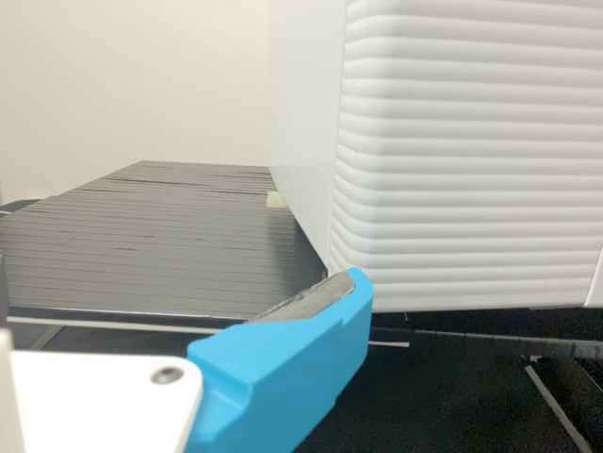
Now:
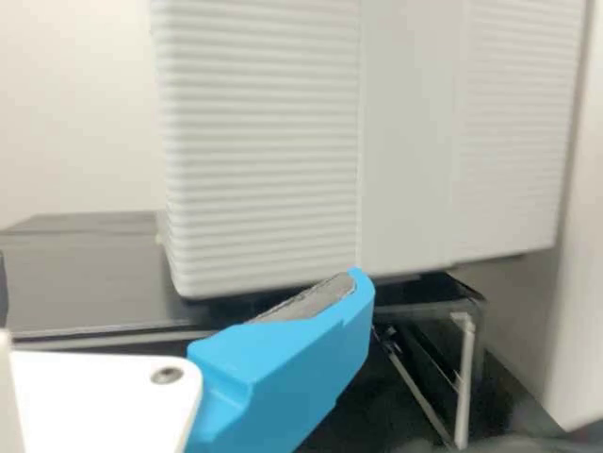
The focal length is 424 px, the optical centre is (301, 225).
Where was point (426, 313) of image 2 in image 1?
out of view
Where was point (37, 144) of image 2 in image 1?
[145, 89]
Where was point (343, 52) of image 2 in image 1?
out of view
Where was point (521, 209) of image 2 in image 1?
out of view
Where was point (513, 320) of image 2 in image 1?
out of view
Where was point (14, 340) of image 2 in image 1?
[137, 318]
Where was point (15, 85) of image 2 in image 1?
[127, 23]
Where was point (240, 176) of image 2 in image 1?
[459, 156]
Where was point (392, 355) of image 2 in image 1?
[528, 368]
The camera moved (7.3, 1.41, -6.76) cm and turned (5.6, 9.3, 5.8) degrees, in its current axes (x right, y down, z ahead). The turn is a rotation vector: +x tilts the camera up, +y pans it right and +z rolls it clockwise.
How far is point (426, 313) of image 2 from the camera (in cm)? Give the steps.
In image 1: out of view, so can't triangulate
Estimated depth ≈ 35.7 cm
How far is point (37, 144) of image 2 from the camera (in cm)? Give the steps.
In image 1: (145, 89)
Lens distortion: small
With the camera's turn undone = (145, 89) rotated by (-5.6, -9.3, -5.8) degrees = (54, 145)
Shift in x = 54 − 37 = 17 px
Pixels from centre = 54 − 301 = -247 px
Depth = (focal length × move right − pixels from centre × move ahead) / shift = (424 × 7.3 − (-247) × (-6.76)) / 17 = (3095.2 − 1669.72) / 17 = 1425.48 / 17 = 83.9 cm
